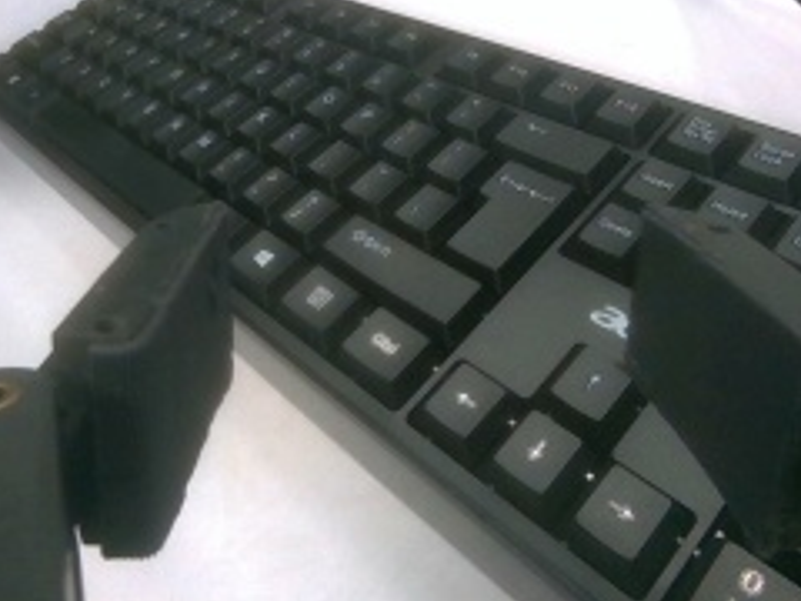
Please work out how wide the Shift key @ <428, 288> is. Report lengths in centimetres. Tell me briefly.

Edge to edge, the Shift key @ <428, 288> spans 1.4cm.

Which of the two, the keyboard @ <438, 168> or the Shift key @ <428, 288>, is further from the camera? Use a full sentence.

Of the keyboard @ <438, 168> and the Shift key @ <428, 288>, the one farther from the camera is the keyboard.

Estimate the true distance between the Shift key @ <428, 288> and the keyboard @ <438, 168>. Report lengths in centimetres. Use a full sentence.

The straight-line distance between the Shift key @ <428, 288> and the keyboard @ <438, 168> is 4.1cm.

